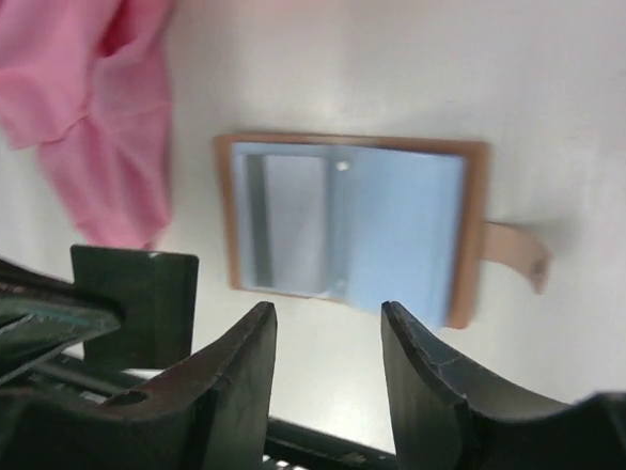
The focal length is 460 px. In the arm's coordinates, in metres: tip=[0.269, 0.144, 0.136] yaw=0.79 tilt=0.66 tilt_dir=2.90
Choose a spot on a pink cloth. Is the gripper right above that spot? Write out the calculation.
Pink cloth: at (46, 64)
Spot straight below the gripper: (407, 226)
Gap right in the picture ≈ -0.243 m
Gap up in the picture ≈ 0.087 m
Picture right, in the arm's axes = (cos(yaw), sin(yaw)) = (cos(0.79), sin(0.79)) = (0.704, 0.710)
Picture up, in the arm's axes = (-sin(yaw), cos(yaw)) = (-0.710, 0.704)
Move = gap right · picture right + gap up · picture up = -0.243 · (0.704, 0.710) + 0.087 · (-0.710, 0.704) = (-0.233, -0.111) m
Goal = tip + move = (0.269, 0.144) + (-0.233, -0.111) = (0.036, 0.033) m
Distance to move = √((-0.233)² + (-0.111)²) = 0.258 m
Lined up (within 0.02 m)? 0.258 ≥ 0.02, so no
